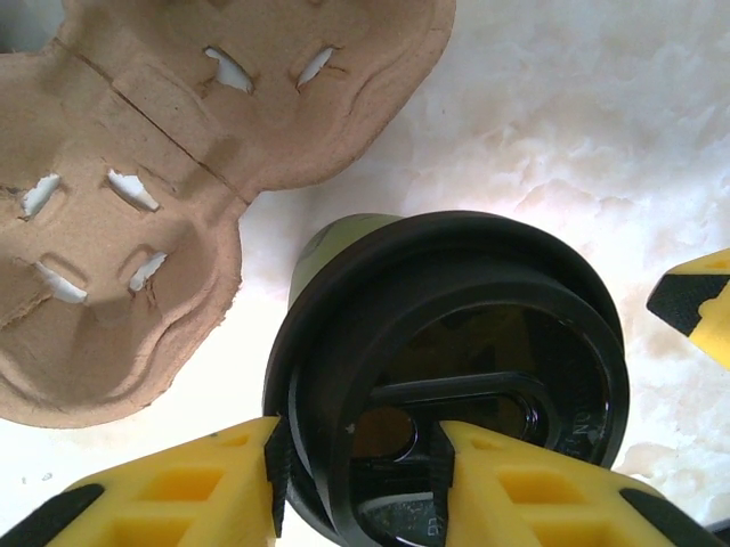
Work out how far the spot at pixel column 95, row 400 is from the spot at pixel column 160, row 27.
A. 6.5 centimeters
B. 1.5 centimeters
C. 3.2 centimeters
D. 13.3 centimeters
D. 13.3 centimeters
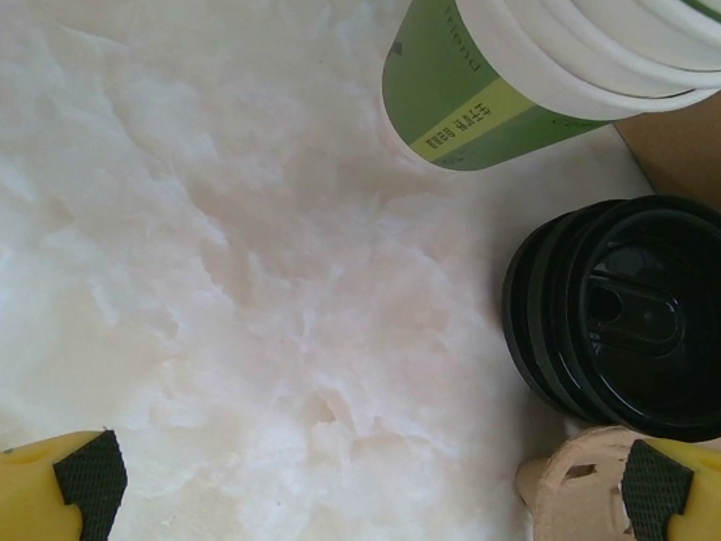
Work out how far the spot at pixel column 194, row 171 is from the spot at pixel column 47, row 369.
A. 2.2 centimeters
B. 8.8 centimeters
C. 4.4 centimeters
B. 8.8 centimeters
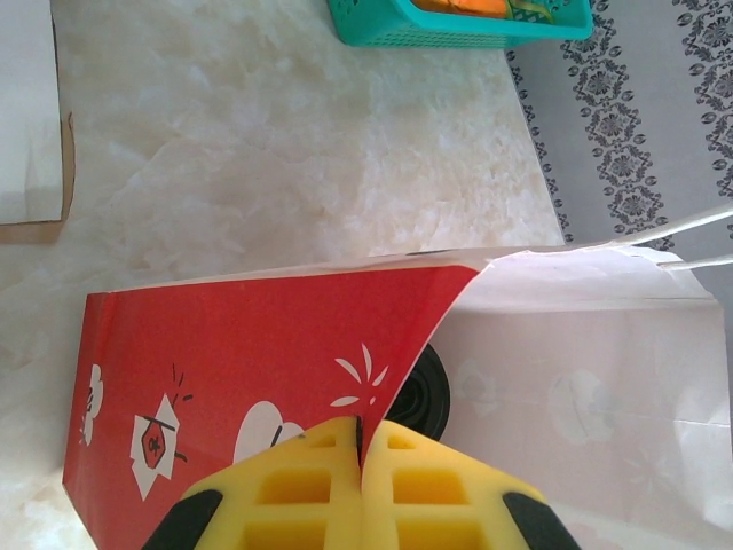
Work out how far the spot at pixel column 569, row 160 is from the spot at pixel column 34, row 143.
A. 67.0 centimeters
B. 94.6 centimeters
A. 67.0 centimeters
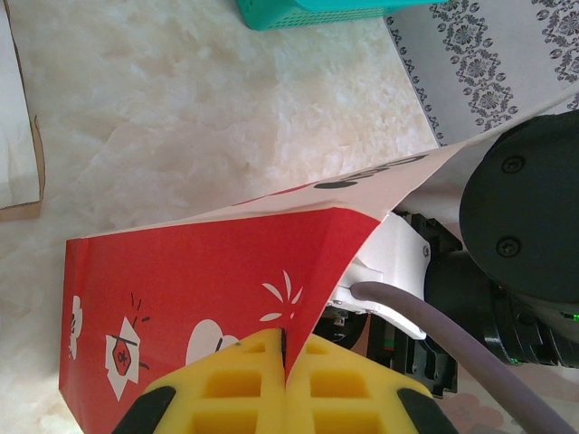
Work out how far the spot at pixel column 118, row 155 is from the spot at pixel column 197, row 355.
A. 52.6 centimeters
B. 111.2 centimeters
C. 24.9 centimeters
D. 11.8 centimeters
C. 24.9 centimeters
